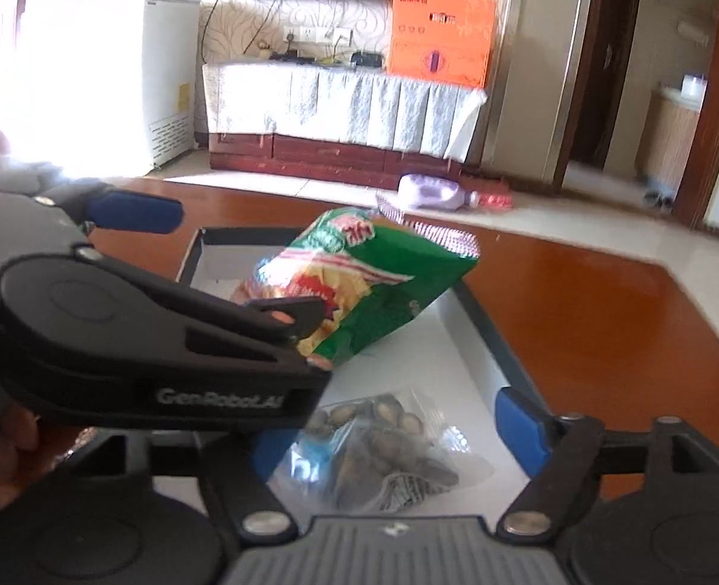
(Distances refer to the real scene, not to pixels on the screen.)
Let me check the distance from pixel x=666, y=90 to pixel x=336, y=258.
11.8 feet
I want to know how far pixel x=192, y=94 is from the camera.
6.8 feet
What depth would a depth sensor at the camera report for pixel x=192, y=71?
6.6 feet
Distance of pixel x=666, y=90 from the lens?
8.2 feet
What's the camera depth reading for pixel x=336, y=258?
0.7 feet
